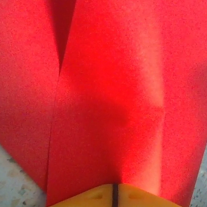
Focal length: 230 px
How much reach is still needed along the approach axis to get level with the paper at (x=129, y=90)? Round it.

0.01 meters

